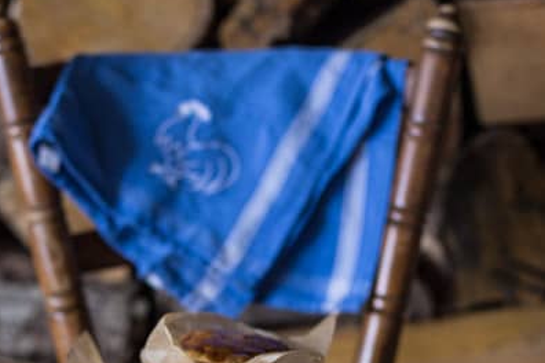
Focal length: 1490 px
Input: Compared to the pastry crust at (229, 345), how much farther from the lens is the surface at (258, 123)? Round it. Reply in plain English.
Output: Relative to the pastry crust at (229, 345), the surface at (258, 123) is further back by 0.4 metres.
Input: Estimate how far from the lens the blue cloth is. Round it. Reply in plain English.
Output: From where the picture was taken, the blue cloth is about 1.5 metres away.
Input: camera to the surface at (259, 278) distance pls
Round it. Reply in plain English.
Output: Measured from the camera, the surface at (259, 278) is 1.5 metres away.
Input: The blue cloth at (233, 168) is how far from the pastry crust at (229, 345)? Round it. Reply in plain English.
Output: The actual distance between the pastry crust at (229, 345) and the blue cloth at (233, 168) is close to 0.4 metres.
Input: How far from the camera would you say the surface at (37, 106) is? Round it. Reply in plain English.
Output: The surface at (37, 106) is at a depth of 1.4 metres.
